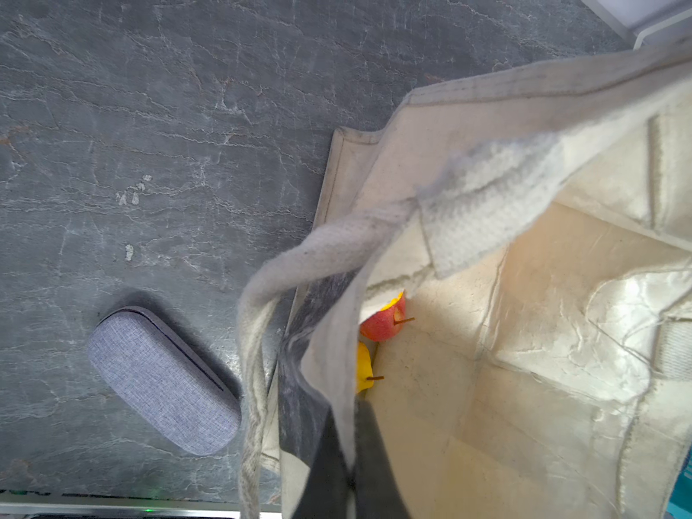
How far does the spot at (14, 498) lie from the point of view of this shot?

0.273 m

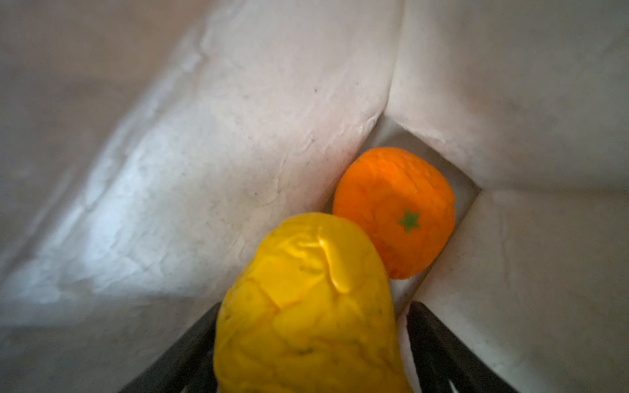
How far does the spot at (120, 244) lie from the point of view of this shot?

0.070 m

